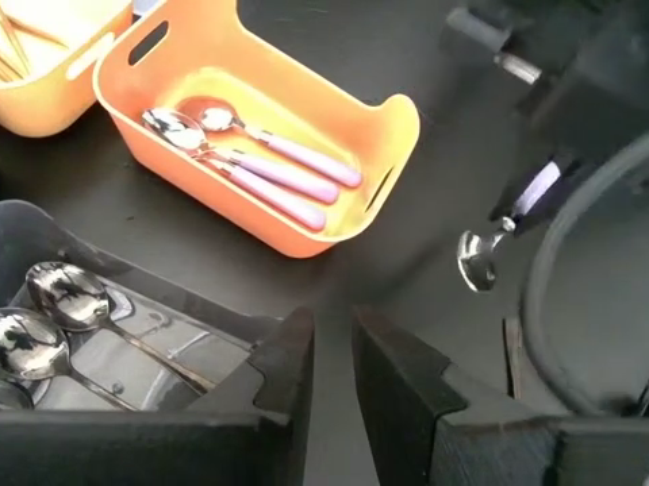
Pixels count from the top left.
<question>From the camera, how far is the surface at (45, 273)? Reply in plain English.</question>
<answer>From the lens, the surface at (45, 273) is about 0.256 meters away.</answer>
<question>Say the depth of the surface at (191, 235). Reply in plain English.</question>
<answer>The distance from the camera to the surface at (191, 235) is 0.328 meters.</answer>
<question>In this image, is the surface at (573, 182) over 0.58 meters away from the camera?</question>
<answer>no</answer>
<question>If you measured from the camera, would the surface at (256, 246) or the surface at (456, 181) be closer? Reply in plain English.</question>
<answer>From the camera's viewpoint, the closer of the surface at (256, 246) and the surface at (456, 181) is the surface at (256, 246).</answer>
<question>Which has the lower depth value, the surface at (614, 104) or the surface at (417, 402)? Reply in plain English.</question>
<answer>For the surface at (614, 104) versus the surface at (417, 402), closer to the camera is the surface at (417, 402).</answer>
<question>how far away is the surface at (573, 182) from the surface at (614, 104)
Reply in plain English.</question>
<answer>The actual distance between the surface at (614, 104) and the surface at (573, 182) is close to 0.096 meters.</answer>
